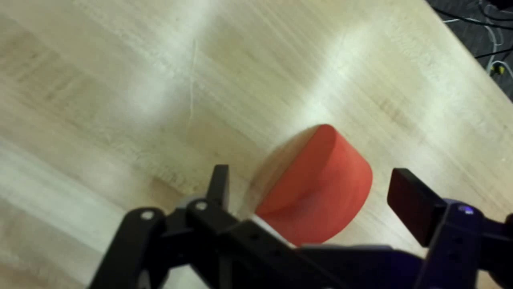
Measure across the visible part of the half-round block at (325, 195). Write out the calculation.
Actual size ≈ 5.4 cm
Opposite edges: (288, 166), (353, 217)
Size in the image = √((353 − 288)² + (217 − 166)²) = 83 px
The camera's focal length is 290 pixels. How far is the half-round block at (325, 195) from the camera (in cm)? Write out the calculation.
Depth = focal length × actual size / size in the image = 290 × 5.4 / 83 = 18.9 cm
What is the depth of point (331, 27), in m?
0.216
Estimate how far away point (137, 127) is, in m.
0.179
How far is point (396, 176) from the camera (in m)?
0.152
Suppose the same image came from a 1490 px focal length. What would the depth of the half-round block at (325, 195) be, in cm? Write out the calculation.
Depth = focal length × actual size / size in the image = 1490 × 5.4 / 83 = 96.9 cm
